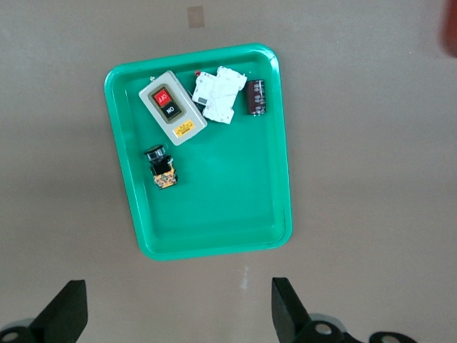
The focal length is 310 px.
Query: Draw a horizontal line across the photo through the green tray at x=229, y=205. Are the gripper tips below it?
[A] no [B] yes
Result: [B]
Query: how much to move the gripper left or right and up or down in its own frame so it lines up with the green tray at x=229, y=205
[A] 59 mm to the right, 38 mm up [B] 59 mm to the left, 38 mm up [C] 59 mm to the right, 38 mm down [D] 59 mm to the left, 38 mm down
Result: [C]
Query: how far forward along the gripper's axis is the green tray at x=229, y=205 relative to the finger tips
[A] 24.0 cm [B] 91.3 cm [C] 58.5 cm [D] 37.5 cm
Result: [D]
